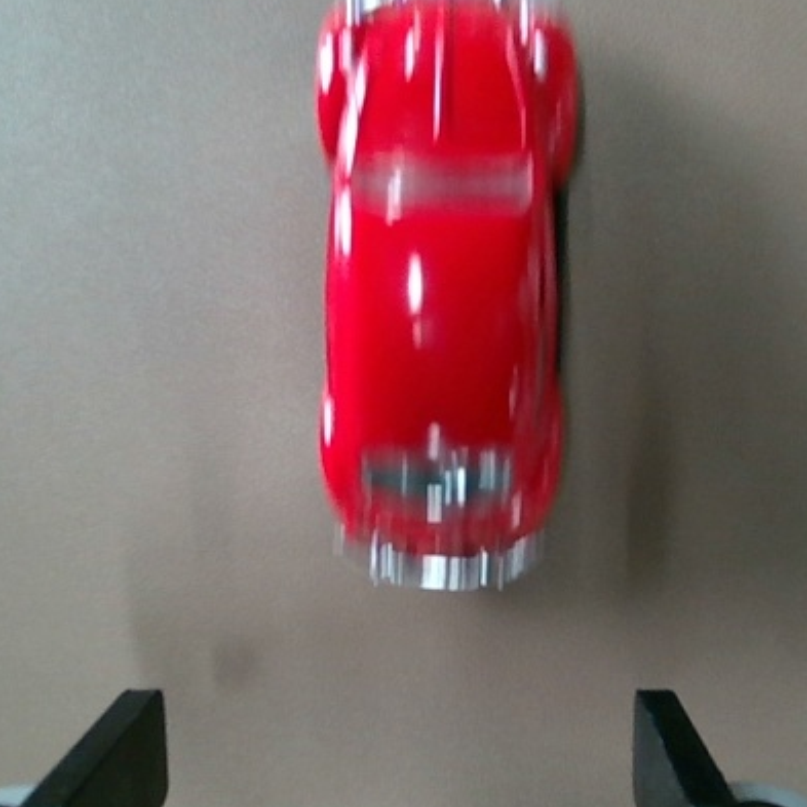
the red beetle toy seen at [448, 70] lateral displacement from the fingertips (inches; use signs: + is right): 0.4
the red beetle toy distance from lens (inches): 4.7
